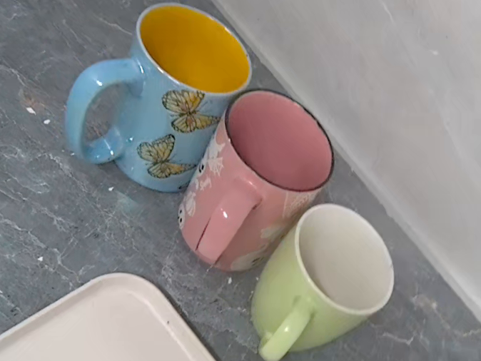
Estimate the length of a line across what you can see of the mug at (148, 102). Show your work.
Real size ~ 12.7 cm
Edge pixels: (115, 161), (202, 12)
Size in pixels = sqrt((202 - 115)**2 + (161 - 12)**2) = 173 px
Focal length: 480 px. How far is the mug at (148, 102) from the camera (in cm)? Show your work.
Depth = focal length * real size / size in pixels = 480 * 12.7 / 173 = 35.2 cm
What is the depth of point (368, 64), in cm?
53.5
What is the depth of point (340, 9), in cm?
52.7
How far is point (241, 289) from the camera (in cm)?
40.5
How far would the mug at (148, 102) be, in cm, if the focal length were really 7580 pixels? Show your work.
Depth = focal length * real size / size in pixels = 7580 * 12.7 / 173 = 556.5 cm
